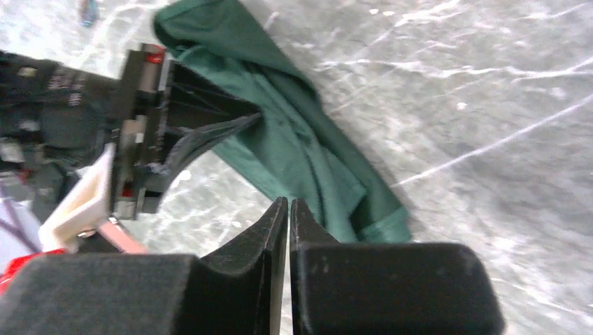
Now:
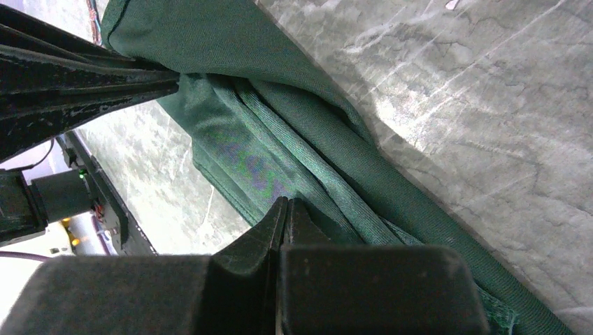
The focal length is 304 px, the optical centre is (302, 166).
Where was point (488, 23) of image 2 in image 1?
[373, 70]
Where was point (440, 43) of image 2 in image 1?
[355, 74]
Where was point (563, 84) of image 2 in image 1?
[394, 97]
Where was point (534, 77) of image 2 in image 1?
[386, 93]
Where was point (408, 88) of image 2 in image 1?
[340, 91]
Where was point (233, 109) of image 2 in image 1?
[240, 88]
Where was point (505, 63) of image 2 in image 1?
[377, 87]
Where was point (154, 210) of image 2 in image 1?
hidden
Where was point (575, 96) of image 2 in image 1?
[397, 102]
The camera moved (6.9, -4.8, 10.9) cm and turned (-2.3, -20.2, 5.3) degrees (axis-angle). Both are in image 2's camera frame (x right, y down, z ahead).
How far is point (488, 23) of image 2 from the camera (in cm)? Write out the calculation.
In image 1: (373, 70)
Lens distortion: small
Without the rotation = (373, 70) rotated by (2.3, 20.2, -5.3) degrees = (492, 27)
Disparity in x = 492 − 488 = 4 px, too small to triangulate
Depth ≈ 8.7 cm
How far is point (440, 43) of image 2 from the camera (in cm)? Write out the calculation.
In image 1: (355, 74)
Lens distortion: small
Without the rotation = (355, 74) rotated by (2.3, 20.2, -5.3) degrees = (468, 36)
Disparity in x = 468 − 440 = 28 px
Pixels from centre = 468 − 302 = 166 px
Depth = (focal length × move right − pixels from centre × move ahead) ÷ disparity = (304 × 6.9 − 166 × 10.9) ÷ 28 = (2097.6 − 1809.4) ÷ 28 = 288.2 ÷ 28 = 10.3 cm
